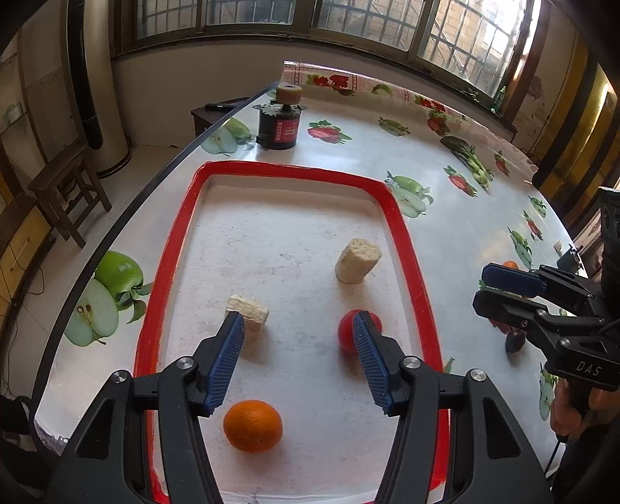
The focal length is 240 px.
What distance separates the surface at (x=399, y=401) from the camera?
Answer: about 0.061 metres
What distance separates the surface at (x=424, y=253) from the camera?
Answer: about 0.241 metres
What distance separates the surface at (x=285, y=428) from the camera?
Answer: about 0.128 metres
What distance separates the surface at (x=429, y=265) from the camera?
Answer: about 0.231 metres
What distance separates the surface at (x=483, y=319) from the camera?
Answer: about 0.200 metres
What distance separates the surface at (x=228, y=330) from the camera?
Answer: about 0.099 metres
